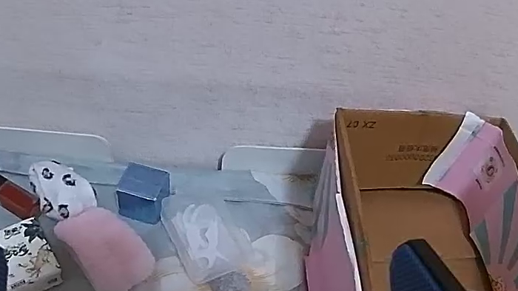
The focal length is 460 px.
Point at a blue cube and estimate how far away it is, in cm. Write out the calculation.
Position in the image: (143, 187)
Edges: (117, 185), (162, 199)
Apparent size = sqrt((162 - 117)^2 + (199 - 185)^2) = 47 px
Physical size: about 4.0 cm
Distance from the camera = focal length * physical size / apparent size = 460 * 4.0 / 47 = 39.1 cm
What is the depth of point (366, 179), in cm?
39.2
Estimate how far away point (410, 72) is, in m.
0.347
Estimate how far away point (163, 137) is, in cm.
41.2
